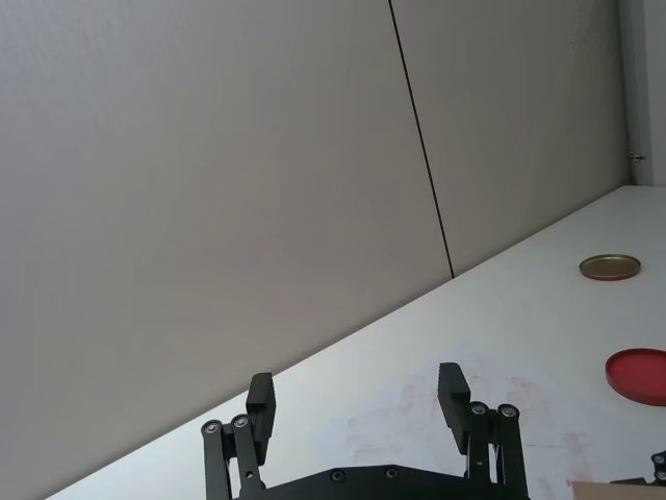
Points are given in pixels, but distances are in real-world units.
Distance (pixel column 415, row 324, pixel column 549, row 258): 23 cm
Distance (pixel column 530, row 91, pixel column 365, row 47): 30 cm
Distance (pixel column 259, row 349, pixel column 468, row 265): 34 cm
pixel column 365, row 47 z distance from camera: 50 cm
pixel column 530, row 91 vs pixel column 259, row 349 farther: Pixel column 530, row 91
